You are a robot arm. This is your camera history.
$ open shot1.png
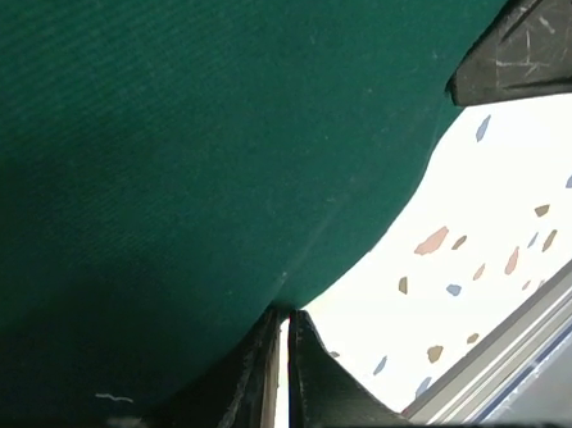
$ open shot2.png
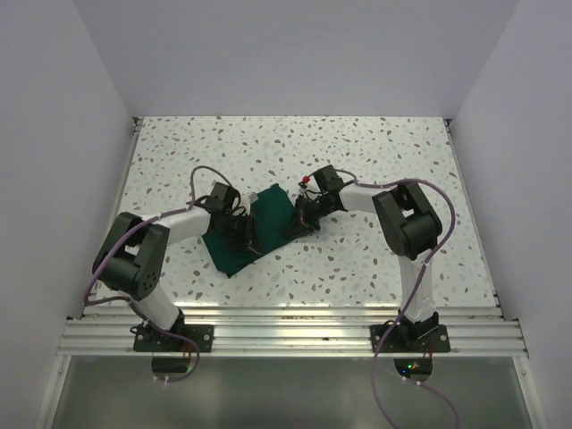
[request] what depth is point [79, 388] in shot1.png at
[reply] 13 centimetres
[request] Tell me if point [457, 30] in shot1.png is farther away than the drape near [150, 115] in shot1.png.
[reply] yes
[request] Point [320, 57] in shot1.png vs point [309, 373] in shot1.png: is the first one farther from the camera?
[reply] yes
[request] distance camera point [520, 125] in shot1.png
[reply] 21 centimetres
